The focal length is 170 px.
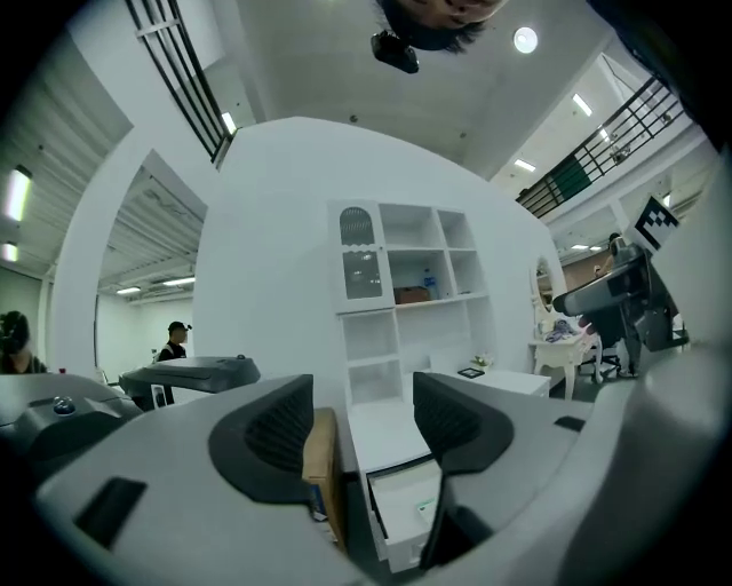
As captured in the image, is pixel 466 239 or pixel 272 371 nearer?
pixel 272 371

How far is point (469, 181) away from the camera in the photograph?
68.25 inches

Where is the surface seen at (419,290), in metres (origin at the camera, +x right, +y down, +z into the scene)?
(0.368, 0.001, 1.087)

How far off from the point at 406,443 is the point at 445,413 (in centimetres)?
73.4

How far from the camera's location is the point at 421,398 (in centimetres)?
8.3

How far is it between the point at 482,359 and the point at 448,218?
3.641ft

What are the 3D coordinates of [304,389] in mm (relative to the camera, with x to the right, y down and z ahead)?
(-30, 53, 82)

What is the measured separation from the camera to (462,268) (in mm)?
1214

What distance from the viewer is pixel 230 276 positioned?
115.7 centimetres

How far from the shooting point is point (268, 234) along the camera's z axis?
50.03 inches

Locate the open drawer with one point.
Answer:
[399, 508]

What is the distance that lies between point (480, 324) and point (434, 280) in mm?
485

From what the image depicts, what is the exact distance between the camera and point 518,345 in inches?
47.66

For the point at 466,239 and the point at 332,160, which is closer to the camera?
the point at 466,239

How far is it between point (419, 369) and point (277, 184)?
1.997m

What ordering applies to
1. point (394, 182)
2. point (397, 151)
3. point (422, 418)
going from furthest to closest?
point (397, 151) → point (394, 182) → point (422, 418)

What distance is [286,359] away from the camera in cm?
104.2

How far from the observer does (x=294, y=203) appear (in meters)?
1.365
